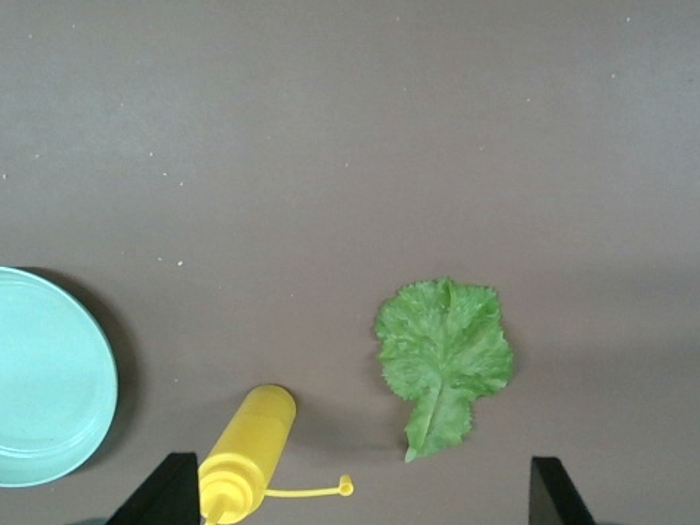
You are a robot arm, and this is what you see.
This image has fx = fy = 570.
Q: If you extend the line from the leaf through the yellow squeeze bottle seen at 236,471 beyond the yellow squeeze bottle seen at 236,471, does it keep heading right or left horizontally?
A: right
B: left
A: B
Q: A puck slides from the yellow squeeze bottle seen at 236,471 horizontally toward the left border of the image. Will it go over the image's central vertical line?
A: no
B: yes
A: A
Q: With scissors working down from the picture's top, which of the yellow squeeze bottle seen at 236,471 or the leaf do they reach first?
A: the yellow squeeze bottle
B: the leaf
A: B
